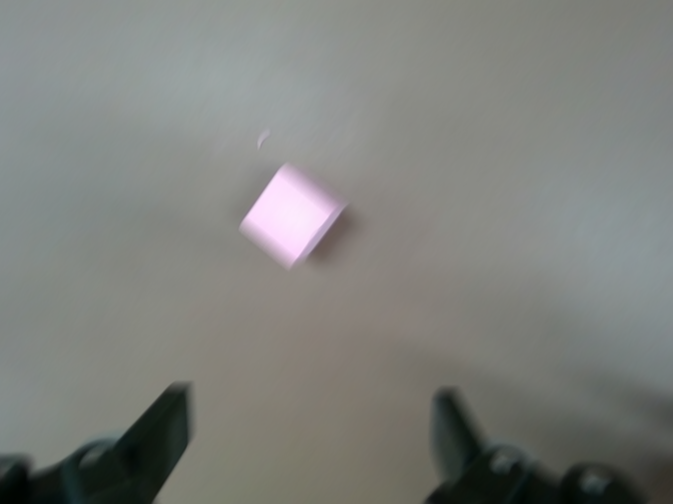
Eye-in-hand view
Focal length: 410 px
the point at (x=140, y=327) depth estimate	469 mm
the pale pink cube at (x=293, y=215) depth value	365 mm
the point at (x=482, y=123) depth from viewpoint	387 mm
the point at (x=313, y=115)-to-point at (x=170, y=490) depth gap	86 mm
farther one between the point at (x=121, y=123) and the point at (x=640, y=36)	The point at (x=121, y=123)
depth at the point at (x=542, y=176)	386 mm
